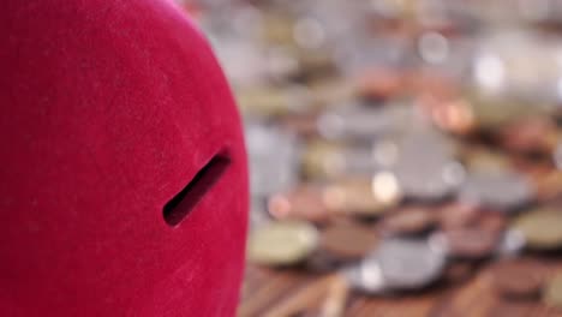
From the viewpoint of this photo, the gold coin at [362, 196] is 47 cm away.
Measured from the camera, the blurred coin at [363, 121] is 51 cm away.
In this photo, of the shiny metal coin at [407, 263] and the dark slot opening, the one closer to the camera is the dark slot opening.
Along the camera's viewing axis, pixel [18, 121] is 32 cm out.
Relative to the camera, pixel [290, 165] sits at a depth of 48 cm.
The range from the camera to pixel [17, 202] is 32 cm.
The range from the camera to pixel [121, 9] is 34 cm.
